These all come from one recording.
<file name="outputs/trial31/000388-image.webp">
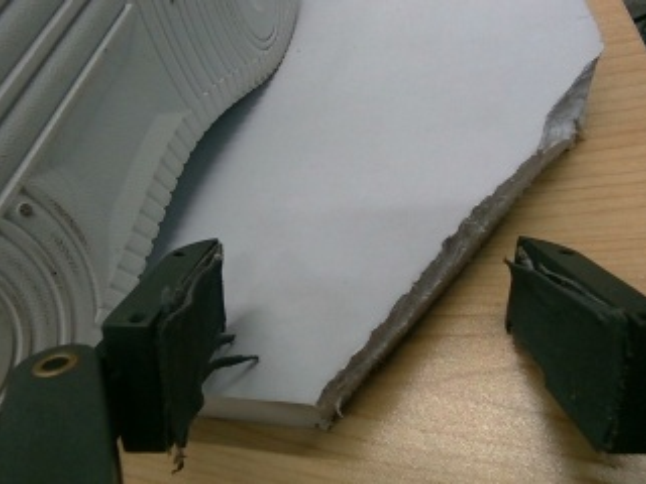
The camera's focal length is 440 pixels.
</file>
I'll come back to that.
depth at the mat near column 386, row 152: 0.132 m
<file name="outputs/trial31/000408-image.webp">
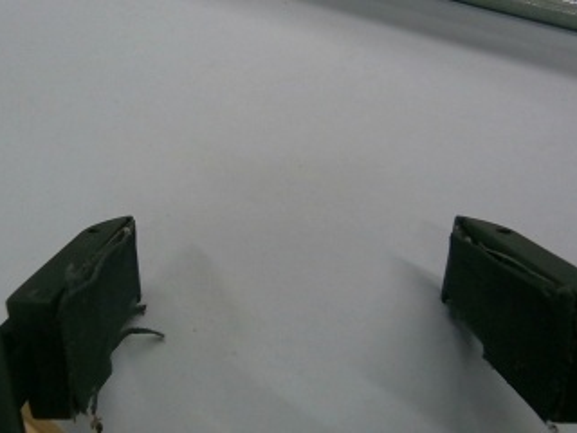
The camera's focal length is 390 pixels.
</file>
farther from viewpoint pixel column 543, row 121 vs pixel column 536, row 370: pixel column 543, row 121
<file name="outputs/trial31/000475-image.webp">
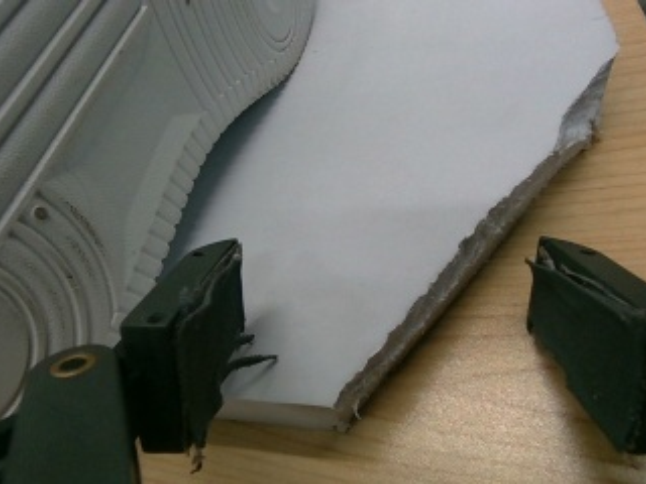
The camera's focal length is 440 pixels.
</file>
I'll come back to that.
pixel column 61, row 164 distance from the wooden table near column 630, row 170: 0.147 m
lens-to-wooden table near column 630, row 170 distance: 0.121 m
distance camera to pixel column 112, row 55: 0.107 m
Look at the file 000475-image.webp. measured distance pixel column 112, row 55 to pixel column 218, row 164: 0.060 m
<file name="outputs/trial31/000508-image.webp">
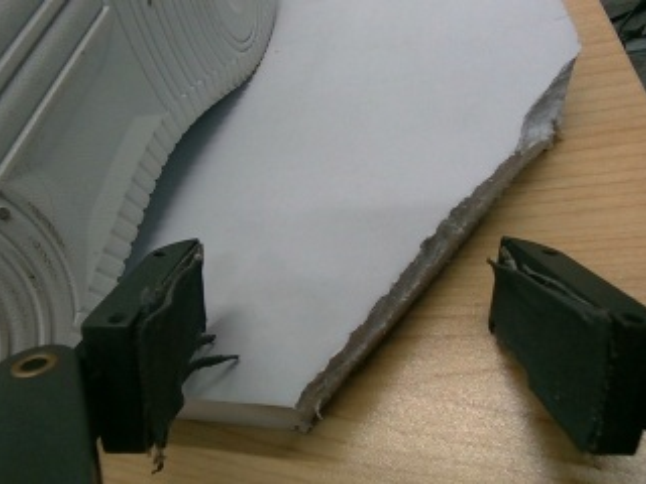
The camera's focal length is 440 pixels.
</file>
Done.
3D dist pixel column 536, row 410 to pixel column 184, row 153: 0.138 m
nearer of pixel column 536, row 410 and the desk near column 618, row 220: pixel column 536, row 410
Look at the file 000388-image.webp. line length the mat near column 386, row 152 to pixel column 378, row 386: 0.067 m
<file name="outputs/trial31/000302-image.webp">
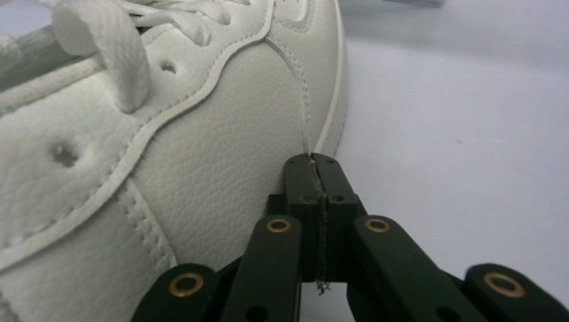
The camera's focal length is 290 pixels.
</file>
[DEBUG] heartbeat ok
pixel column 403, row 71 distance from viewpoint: 0.165 m
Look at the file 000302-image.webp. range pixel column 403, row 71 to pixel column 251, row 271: 0.149 m
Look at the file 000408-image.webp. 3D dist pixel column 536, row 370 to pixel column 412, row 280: 0.044 m
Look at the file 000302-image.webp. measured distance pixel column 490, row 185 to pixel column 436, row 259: 0.044 m
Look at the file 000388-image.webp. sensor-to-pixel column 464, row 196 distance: 0.112 m
